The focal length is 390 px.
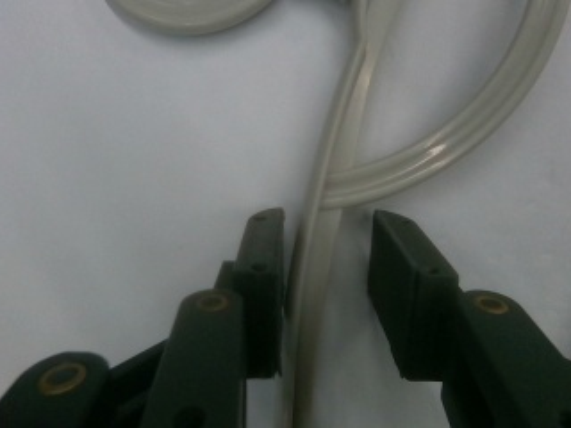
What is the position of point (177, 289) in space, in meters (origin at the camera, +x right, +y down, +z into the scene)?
(-0.031, 0.022, 0.111)

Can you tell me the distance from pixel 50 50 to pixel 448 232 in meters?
0.13

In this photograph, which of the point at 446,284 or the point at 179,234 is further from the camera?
the point at 179,234

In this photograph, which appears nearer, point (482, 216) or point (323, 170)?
point (323, 170)

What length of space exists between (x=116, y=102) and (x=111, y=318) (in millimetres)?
63

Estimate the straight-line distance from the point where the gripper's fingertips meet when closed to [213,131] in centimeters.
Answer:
4.4

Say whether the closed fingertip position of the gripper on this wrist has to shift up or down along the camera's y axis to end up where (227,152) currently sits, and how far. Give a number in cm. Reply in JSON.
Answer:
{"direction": "up", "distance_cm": 2.4}

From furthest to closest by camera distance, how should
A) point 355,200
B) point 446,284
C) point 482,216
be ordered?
1. point 482,216
2. point 355,200
3. point 446,284

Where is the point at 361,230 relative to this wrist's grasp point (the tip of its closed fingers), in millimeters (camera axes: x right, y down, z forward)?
(7, -2, -20)

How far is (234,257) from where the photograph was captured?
0.11 meters

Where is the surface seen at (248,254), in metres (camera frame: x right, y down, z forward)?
(-0.007, 0.008, 0.076)

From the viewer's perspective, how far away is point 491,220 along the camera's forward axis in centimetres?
10.7

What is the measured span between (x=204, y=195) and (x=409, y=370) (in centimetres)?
7.0

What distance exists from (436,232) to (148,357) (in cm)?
8.0

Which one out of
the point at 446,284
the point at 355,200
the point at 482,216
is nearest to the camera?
the point at 446,284

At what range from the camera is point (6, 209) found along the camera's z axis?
0.11 meters

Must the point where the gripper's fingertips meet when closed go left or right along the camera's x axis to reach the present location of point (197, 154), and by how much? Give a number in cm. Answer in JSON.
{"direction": "left", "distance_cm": 3.6}

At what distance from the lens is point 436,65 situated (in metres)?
0.11

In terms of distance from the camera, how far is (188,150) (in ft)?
0.37

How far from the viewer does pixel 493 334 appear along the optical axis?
0.06 m

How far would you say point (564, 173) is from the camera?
106mm

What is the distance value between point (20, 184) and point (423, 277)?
11.4 centimetres

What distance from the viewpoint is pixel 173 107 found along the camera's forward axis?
0.11 meters

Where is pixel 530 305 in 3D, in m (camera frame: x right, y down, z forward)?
(0.067, 0.025, 0.104)

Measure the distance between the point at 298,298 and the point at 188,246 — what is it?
0.04m

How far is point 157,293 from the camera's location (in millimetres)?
111

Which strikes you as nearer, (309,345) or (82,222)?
(309,345)
